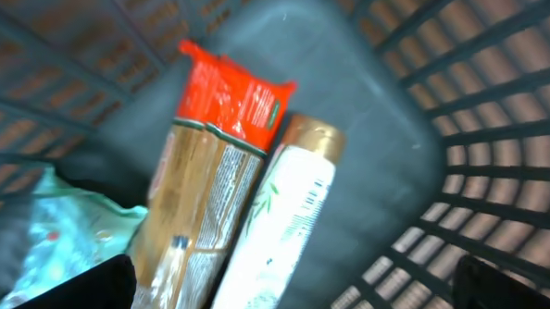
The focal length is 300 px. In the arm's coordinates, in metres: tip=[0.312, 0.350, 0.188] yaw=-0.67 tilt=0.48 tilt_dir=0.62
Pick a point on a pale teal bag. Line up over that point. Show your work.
Pale teal bag: pixel (56, 229)
Going straight down, the gripper lands at: (262, 215)
Offset right in the image ≈ -0.145 m
Offset up in the image ≈ -0.012 m
Image right, in the arm's axes = (cos(yaw), sin(yaw)) = (cos(-0.67), sin(-0.67)) = (0.784, -0.621)
Image up, in the arm's axes = (-sin(yaw), cos(yaw)) = (0.621, 0.784)
Move = offset right × image right + offset up × image up = -0.145 × (0.784, -0.621) + (-0.012) × (0.621, 0.784) = (-0.121, 0.081) m
Target = tip + move = (0.312, 0.350) + (-0.121, 0.081) = (0.191, 0.431) m
Length of the move = √((-0.121)² + 0.081²) = 0.146 m
Already lined up (within 0.02 m)? 0.146 ≥ 0.02, so no
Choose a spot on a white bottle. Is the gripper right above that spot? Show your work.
White bottle: pixel (283, 221)
Going straight down, the gripper lands at: (262, 215)
Offset right in the image ≈ 0.014 m
Offset up in the image ≈ -0.004 m
Image right, in the arm's axes = (cos(yaw), sin(yaw)) = (cos(-0.67), sin(-0.67)) = (0.784, -0.621)
Image up, in the arm's axes = (-sin(yaw), cos(yaw)) = (0.621, 0.784)
Move = offset right × image right + offset up × image up = 0.014 × (0.784, -0.621) + (-0.004) × (0.621, 0.784) = (0.008, -0.012) m
Target = tip + move = (0.312, 0.350) + (0.008, -0.012) = (0.320, 0.338) m
Length of the move = √(0.008² + (-0.012)²) = 0.014 m
Lined up (within 0.02 m)? 0.014 < 0.02, so yes
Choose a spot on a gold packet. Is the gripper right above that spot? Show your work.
Gold packet: pixel (214, 175)
Going straight down, the gripper lands at: (262, 215)
Offset right in the image ≈ -0.035 m
Offset up in the image ≈ 0.027 m
Image right, in the arm's axes = (cos(yaw), sin(yaw)) = (cos(-0.67), sin(-0.67)) = (0.784, -0.621)
Image up, in the arm's axes = (-sin(yaw), cos(yaw)) = (0.621, 0.784)
Move = offset right × image right + offset up × image up = -0.035 × (0.784, -0.621) + 0.027 × (0.621, 0.784) = (-0.011, 0.043) m
Target = tip + move = (0.312, 0.350) + (-0.011, 0.043) = (0.301, 0.393) m
Length of the move = √((-0.011)² + 0.043²) = 0.044 m
Lined up (within 0.02 m)? 0.044 ≥ 0.02, so no
